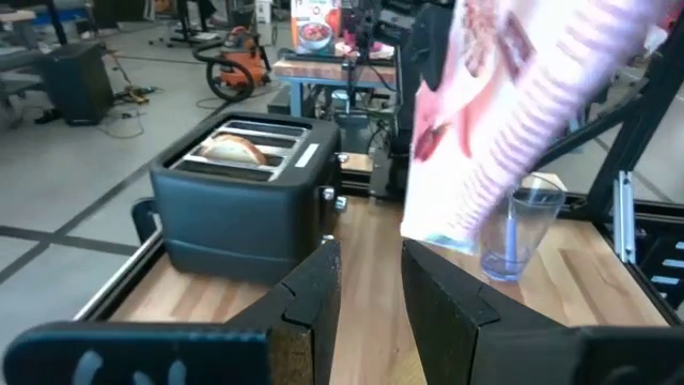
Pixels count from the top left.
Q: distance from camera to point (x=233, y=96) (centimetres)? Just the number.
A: 371
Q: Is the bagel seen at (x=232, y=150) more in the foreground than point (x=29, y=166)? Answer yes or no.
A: yes
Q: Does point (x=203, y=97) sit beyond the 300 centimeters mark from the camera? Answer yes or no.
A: yes
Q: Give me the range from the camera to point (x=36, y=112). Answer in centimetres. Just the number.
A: 316
